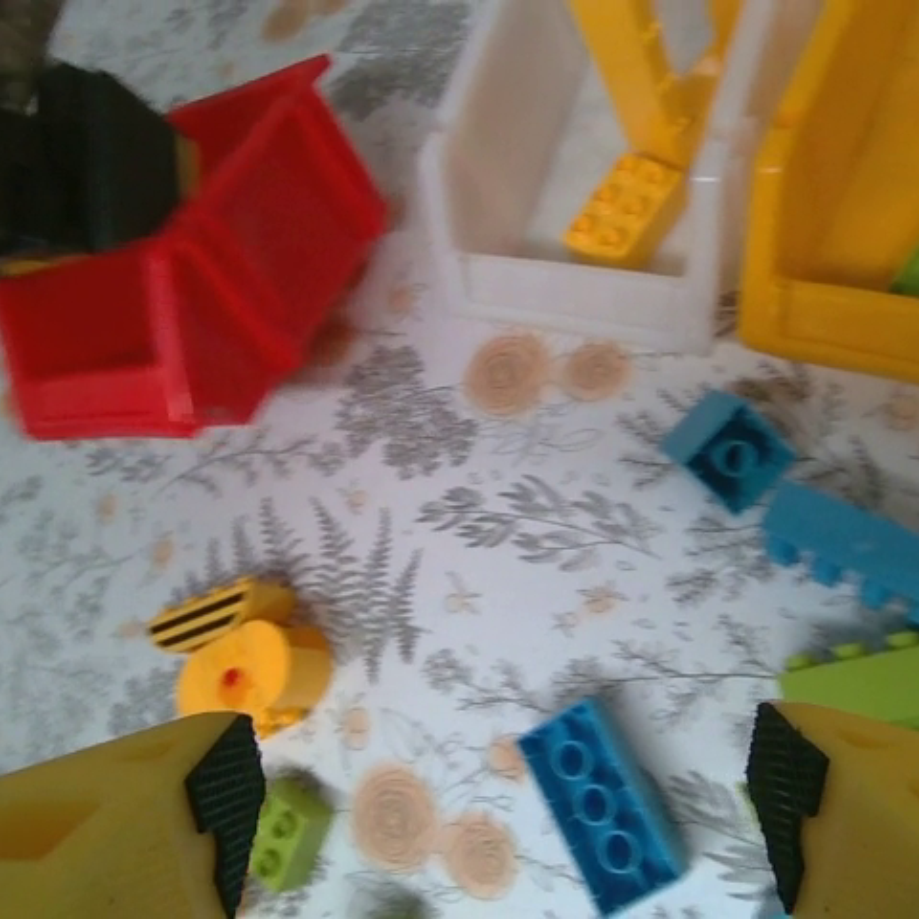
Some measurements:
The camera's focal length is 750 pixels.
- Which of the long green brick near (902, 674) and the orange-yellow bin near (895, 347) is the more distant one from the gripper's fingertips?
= orange-yellow bin
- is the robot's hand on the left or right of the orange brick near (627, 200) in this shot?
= left
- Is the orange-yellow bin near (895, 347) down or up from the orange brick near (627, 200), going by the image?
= down
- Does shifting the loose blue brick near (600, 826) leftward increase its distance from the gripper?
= No
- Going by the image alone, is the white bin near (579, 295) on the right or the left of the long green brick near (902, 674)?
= left
